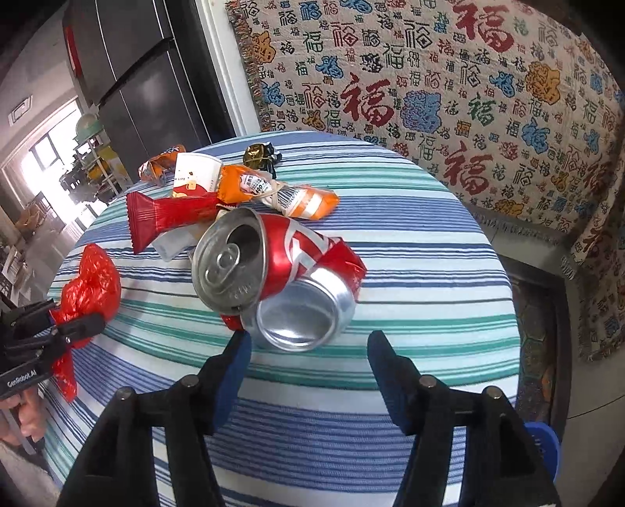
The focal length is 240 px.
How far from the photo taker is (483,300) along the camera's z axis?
0.144m

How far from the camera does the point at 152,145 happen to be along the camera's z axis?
0.697m

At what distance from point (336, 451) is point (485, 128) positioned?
54.9cm

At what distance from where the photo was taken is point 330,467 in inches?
3.86

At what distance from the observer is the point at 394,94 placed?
356 mm

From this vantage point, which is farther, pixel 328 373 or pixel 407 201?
pixel 407 201

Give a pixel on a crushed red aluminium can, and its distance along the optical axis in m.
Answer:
(281, 273), 0.101 m

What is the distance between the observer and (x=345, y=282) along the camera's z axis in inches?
4.56

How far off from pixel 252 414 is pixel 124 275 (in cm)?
20.9

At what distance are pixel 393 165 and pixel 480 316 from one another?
8.03 inches

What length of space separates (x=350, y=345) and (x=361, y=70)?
48.6 centimetres

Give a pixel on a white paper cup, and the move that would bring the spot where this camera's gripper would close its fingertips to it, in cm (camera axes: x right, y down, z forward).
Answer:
[195, 176], offset (-11.0, -12.6, 7.0)

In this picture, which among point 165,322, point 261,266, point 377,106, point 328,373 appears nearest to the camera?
point 261,266

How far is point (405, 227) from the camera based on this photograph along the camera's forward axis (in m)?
0.196

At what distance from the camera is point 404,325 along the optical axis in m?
0.144

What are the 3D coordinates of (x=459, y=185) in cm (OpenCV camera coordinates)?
(34.2, -19.2, 44.4)

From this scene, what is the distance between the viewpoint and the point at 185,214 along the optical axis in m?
0.155

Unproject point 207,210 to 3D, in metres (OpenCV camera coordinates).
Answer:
(-0.080, -0.046, 0.172)

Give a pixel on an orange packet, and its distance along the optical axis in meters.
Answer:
(274, 191), 0.189 meters

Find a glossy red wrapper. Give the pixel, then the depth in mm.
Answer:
[168, 218], 142 mm

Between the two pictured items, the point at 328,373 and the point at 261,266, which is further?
the point at 328,373
